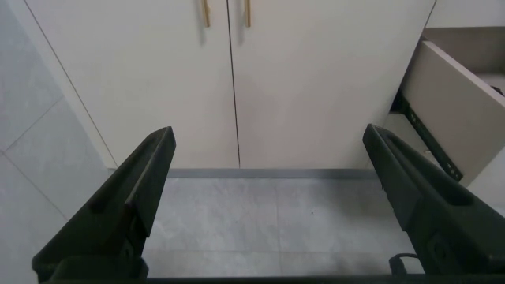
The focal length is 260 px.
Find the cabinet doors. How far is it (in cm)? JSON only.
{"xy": [236, 70], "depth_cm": 60.9}
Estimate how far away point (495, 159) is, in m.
0.41
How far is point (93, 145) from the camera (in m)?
0.77
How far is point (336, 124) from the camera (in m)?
0.72
